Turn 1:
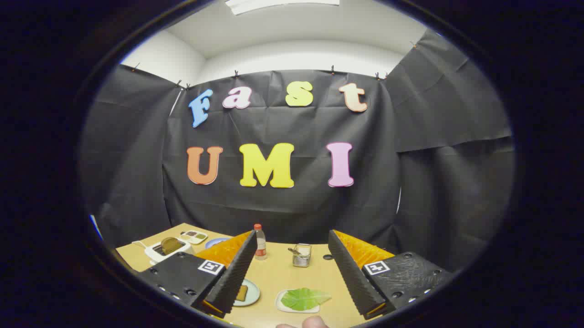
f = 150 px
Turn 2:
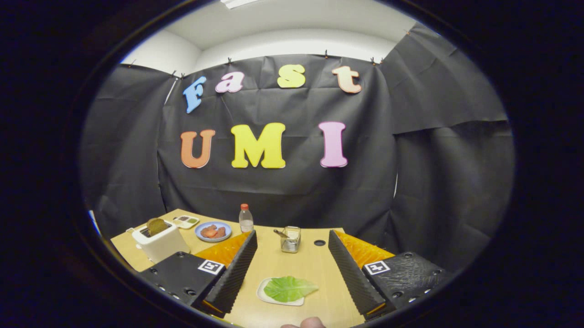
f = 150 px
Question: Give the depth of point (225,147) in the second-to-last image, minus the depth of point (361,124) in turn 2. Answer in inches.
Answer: 5.0in

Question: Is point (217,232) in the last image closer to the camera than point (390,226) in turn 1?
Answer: yes

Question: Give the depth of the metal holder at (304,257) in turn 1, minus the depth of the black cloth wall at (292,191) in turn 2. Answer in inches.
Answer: -14.6in

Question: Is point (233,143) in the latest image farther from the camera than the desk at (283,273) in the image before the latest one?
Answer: yes

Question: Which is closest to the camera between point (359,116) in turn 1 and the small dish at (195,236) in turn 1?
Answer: the small dish at (195,236) in turn 1

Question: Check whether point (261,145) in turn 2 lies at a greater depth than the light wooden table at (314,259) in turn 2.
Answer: yes

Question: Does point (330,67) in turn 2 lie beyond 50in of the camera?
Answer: no

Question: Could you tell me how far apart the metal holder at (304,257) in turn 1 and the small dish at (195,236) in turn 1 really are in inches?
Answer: 26.0in

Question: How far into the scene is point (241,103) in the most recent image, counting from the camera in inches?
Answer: 34.0in

